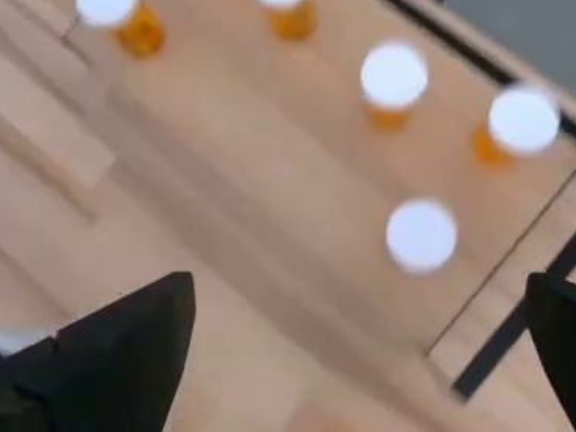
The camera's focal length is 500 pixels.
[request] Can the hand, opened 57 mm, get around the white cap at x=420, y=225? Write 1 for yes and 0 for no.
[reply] 1
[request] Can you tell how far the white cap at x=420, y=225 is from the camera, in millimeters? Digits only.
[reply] 328
